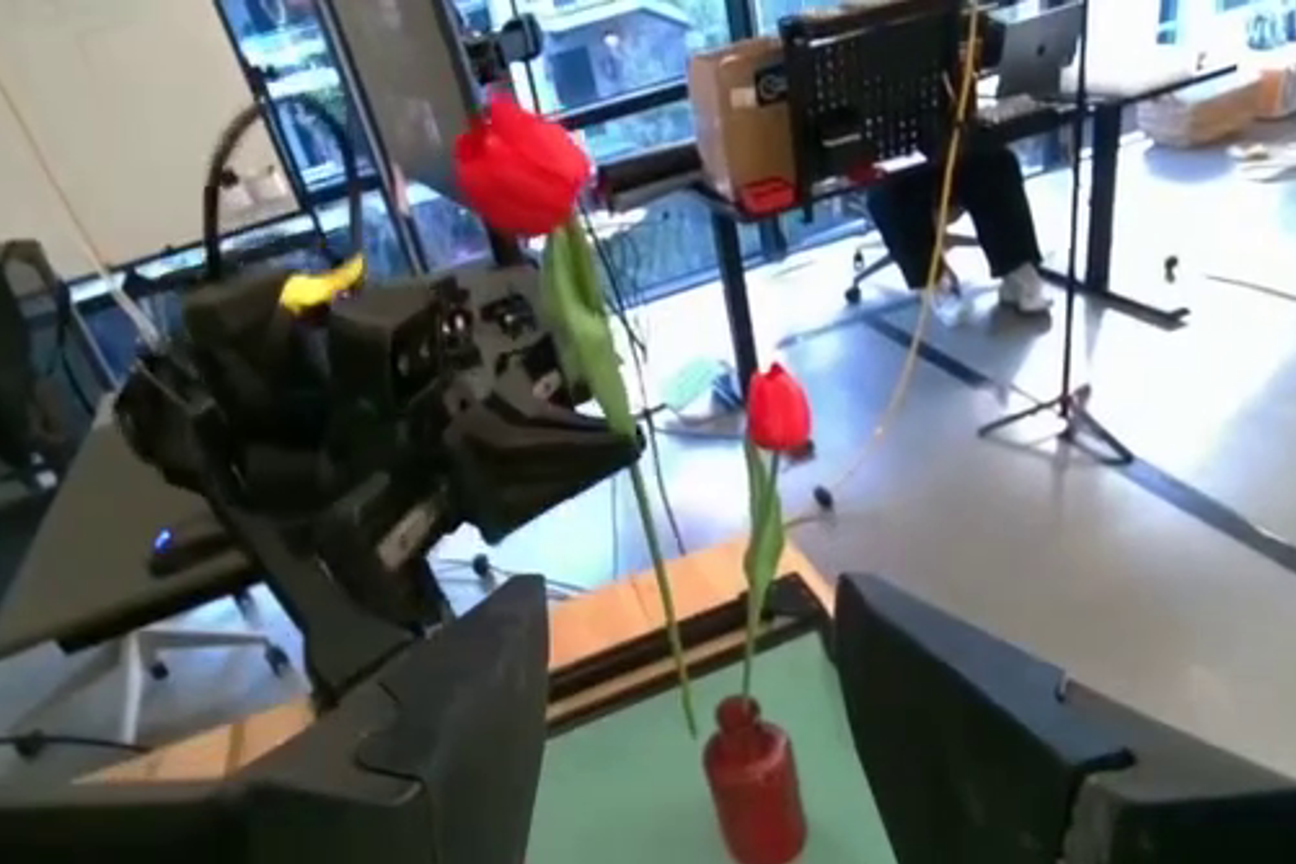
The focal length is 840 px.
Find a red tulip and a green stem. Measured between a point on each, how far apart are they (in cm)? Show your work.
Red tulip: at (521, 159), depth ≈ 28.0 cm
Green stem: at (766, 495), depth ≈ 46.7 cm
Offset across the image ≈ 16.3 cm
Depth offset = 46.7 - 28.0 = 18.7 cm
Distance = sqrt(offset across the image^2 + depth offset^2) = sqrt(16.3^2 + 18.7^2) = 24.8 cm
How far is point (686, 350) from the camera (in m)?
3.382
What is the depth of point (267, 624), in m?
2.253
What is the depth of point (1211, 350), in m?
2.611
